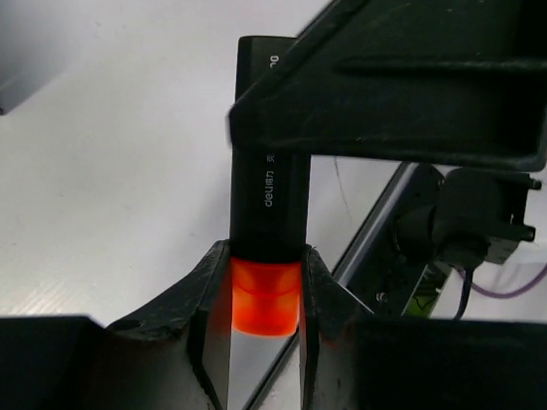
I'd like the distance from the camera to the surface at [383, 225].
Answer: 44.2 centimeters
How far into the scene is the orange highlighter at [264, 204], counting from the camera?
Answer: 13.0 centimeters
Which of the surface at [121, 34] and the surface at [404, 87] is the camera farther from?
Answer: the surface at [121, 34]
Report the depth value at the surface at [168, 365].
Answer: 6.3 centimeters
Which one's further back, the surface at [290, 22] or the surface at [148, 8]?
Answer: the surface at [290, 22]
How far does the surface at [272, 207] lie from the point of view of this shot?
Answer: 13.0 centimeters
